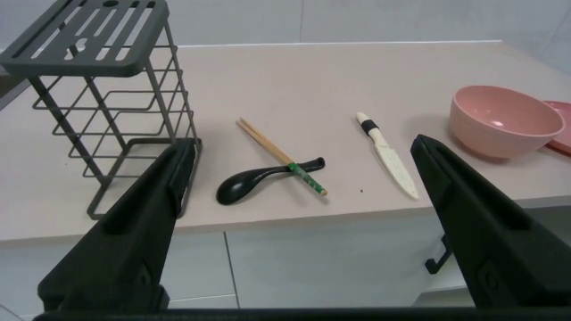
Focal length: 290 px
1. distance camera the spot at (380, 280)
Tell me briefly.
Roughly 55.3 cm from the viewpoint.
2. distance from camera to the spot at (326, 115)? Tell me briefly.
Close to 55.2 cm.
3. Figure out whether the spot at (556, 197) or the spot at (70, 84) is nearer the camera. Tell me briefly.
The spot at (556, 197) is nearer the lens.
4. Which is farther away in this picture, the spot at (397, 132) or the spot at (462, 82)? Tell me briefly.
Probably the spot at (462, 82).
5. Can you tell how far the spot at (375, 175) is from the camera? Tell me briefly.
The camera is 43.1 cm from the spot at (375, 175).
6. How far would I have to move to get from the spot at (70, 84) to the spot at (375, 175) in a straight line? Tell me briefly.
Roughly 63.3 cm in a straight line.
